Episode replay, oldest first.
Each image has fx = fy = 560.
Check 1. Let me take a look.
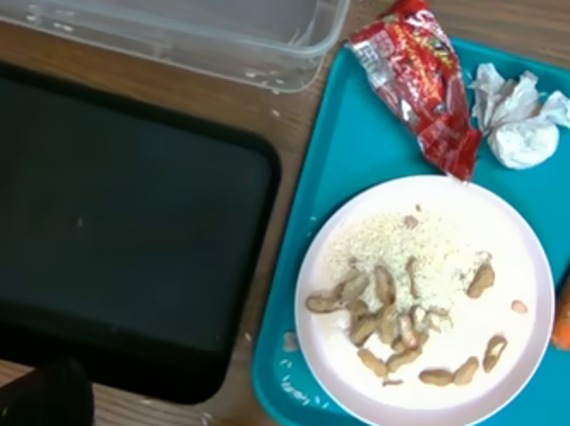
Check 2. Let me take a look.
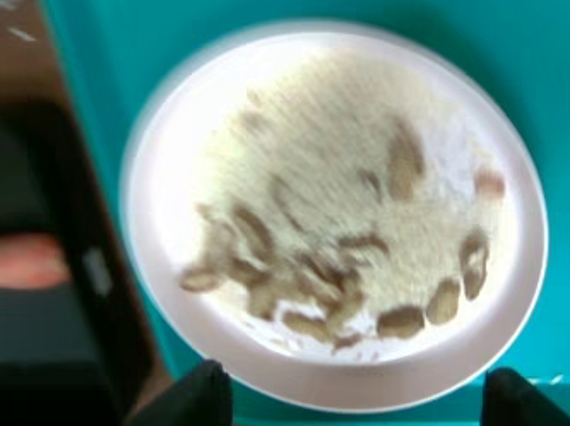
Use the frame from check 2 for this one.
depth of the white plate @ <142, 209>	25.2 cm
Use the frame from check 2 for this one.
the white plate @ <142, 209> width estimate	18.2 cm
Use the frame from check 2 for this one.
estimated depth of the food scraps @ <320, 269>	24.8 cm
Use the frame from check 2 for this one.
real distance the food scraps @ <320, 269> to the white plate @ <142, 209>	8.5 cm
